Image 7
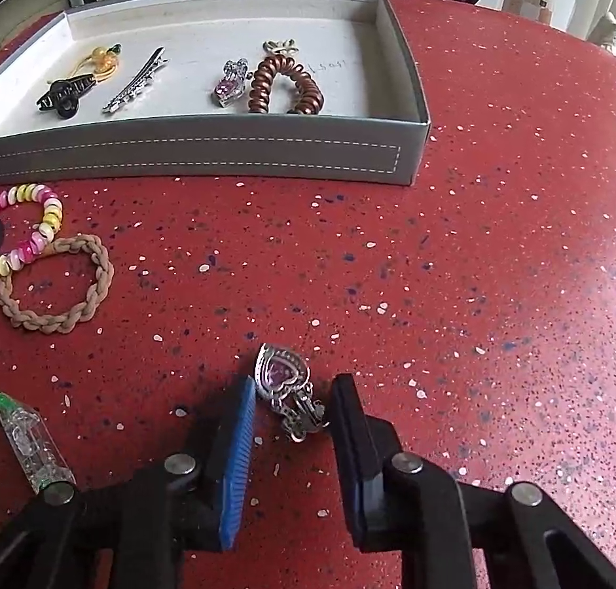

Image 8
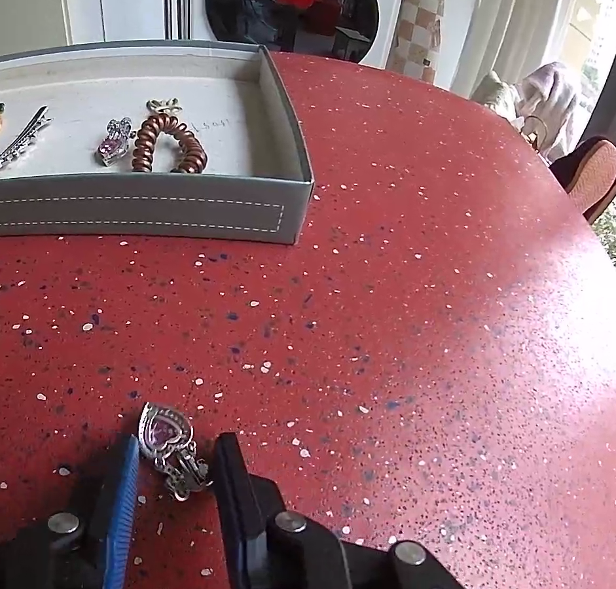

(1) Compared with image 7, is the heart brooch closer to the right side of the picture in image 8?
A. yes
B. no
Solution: B.
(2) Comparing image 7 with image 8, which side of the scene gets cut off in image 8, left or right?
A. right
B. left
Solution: B.
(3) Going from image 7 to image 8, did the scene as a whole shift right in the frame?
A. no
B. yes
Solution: A.
